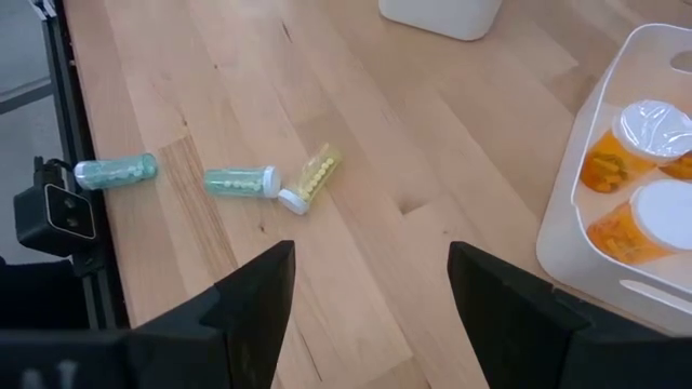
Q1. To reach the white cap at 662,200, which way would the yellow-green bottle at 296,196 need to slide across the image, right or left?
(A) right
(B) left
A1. A

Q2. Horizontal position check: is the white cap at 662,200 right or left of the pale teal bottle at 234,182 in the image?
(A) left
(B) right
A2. B

